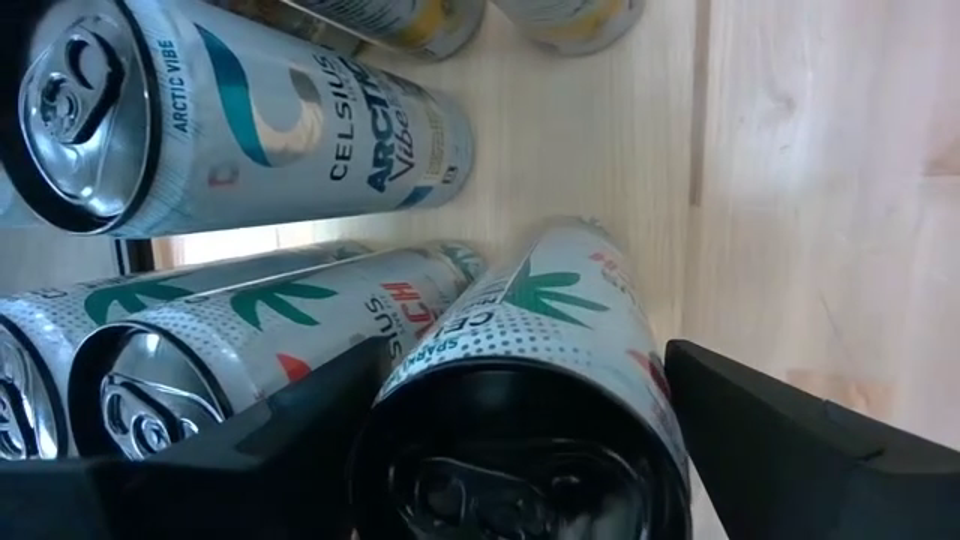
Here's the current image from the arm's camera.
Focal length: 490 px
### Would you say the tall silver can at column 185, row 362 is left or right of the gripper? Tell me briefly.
Looks like left.

